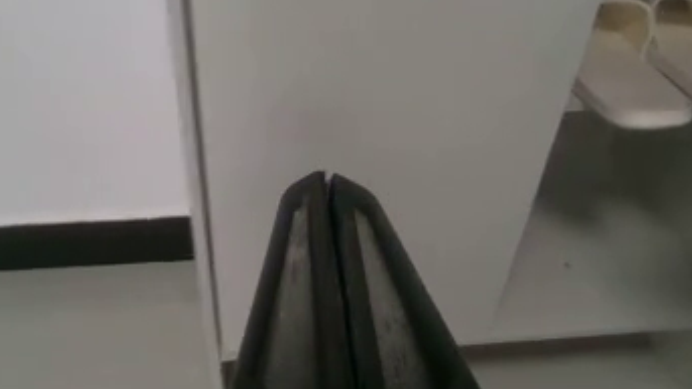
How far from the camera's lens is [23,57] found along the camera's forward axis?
2.397ft

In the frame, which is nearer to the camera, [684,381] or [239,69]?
[239,69]

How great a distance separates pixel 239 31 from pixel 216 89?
45 mm

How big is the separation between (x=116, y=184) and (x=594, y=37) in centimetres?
59.4

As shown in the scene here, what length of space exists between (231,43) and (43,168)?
51.0 centimetres

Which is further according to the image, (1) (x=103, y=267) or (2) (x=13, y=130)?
(1) (x=103, y=267)

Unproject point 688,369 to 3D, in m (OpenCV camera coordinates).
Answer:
(0.409, 0.212, 0.834)

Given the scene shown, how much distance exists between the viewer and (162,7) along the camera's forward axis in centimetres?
72.5

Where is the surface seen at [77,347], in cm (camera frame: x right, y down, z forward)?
(-35.3, 20.0, 82.4)

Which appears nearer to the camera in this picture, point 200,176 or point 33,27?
point 200,176

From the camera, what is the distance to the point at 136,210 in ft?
2.926

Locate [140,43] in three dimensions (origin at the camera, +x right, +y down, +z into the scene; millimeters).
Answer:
(-239, -175, 748)

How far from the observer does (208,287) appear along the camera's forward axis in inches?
22.17

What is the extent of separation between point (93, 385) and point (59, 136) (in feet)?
1.042

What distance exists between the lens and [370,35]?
1.484ft

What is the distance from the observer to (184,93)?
43.8 cm

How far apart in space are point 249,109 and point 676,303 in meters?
0.561

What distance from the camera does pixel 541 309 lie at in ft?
2.460

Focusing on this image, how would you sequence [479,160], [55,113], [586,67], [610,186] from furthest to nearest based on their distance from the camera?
[610,186], [55,113], [586,67], [479,160]

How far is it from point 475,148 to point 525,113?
45mm

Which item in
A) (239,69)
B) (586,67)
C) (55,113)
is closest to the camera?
(239,69)

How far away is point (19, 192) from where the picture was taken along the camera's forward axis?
839 mm

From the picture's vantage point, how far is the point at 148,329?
0.856m
